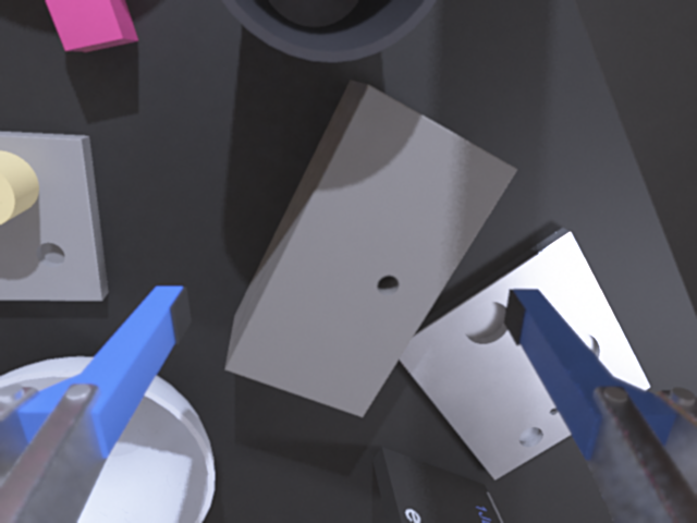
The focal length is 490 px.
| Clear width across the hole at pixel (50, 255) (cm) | 1.3 centimeters |
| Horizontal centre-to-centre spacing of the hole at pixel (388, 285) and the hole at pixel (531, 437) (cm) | 17.4 centimeters |
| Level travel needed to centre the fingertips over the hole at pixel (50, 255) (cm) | 13.3 centimeters |
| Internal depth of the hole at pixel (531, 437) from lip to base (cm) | 0.6 centimeters |
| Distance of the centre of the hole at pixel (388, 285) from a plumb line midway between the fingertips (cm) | 2.9 centimeters |
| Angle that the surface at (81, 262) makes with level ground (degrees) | 0° |
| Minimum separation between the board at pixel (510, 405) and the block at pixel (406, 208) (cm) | 1.6 centimeters |
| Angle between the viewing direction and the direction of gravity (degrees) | 23° |
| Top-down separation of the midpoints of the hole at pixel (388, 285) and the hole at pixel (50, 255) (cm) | 15.7 centimeters |
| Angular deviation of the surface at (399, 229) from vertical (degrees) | 90° |
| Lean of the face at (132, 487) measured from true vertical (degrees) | 47° |
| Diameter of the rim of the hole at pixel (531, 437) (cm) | 1.7 centimeters |
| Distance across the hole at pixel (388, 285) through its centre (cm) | 1.0 centimeters |
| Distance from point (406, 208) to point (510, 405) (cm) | 17.2 centimeters |
